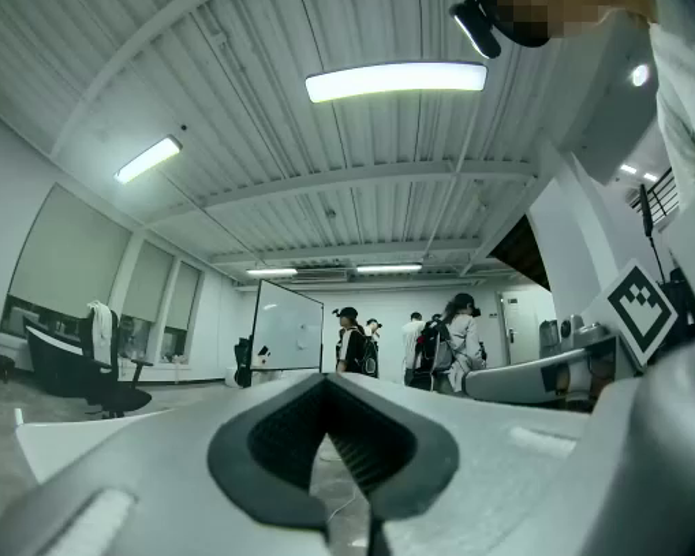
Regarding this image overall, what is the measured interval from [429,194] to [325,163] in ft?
4.42

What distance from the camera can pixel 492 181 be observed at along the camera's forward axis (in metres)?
2.12

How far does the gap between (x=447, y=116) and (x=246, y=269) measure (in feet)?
13.99

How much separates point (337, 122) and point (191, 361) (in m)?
4.75

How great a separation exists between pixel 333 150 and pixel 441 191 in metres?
1.42

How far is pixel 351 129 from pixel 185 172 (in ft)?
6.51

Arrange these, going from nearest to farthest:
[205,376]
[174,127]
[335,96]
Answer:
[335,96] < [174,127] < [205,376]

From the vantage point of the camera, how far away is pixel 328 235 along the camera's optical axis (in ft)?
10.95

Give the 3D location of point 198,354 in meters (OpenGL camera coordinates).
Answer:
(-3.099, -1.677, -3.561)

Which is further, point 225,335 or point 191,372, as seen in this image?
point 225,335

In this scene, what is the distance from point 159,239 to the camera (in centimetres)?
282.1

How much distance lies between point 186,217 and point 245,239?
3.578 feet

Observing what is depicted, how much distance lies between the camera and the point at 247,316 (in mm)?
4604

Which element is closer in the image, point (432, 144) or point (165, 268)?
point (432, 144)

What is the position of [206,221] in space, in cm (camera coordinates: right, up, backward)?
(-226.0, 90.4, -279.2)

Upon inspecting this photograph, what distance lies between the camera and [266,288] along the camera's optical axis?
1937 millimetres

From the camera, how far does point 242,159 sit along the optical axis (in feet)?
5.90

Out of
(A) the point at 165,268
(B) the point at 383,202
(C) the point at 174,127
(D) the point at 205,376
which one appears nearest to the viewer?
(C) the point at 174,127

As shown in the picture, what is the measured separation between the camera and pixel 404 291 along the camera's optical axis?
464.8 centimetres

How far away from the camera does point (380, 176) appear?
1.93m

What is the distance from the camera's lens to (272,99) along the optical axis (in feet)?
4.10

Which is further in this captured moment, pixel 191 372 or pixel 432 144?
pixel 191 372

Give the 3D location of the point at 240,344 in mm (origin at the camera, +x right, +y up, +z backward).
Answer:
(-1874, -1224, -3289)
